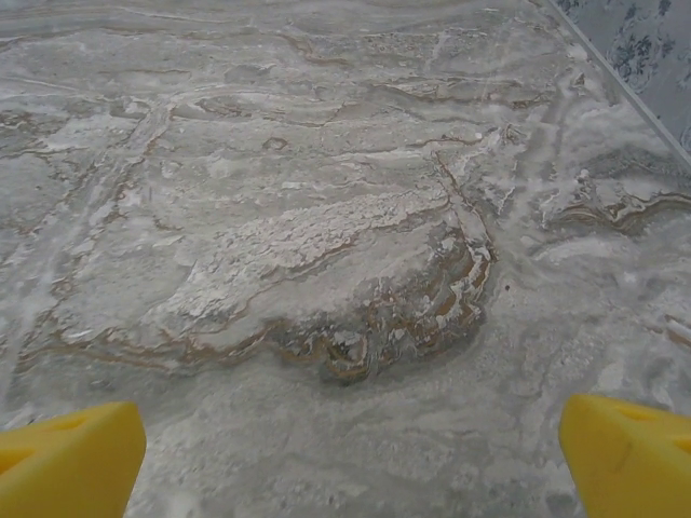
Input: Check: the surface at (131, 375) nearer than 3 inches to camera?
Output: No.
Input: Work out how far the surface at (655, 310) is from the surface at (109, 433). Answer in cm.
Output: 22 centimetres.
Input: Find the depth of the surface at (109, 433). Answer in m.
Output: 0.08 metres.
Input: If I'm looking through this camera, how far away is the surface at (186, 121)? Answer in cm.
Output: 27 centimetres.
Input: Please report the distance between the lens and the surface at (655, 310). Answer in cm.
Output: 19 centimetres.
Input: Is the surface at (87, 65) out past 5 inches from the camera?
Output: Yes.
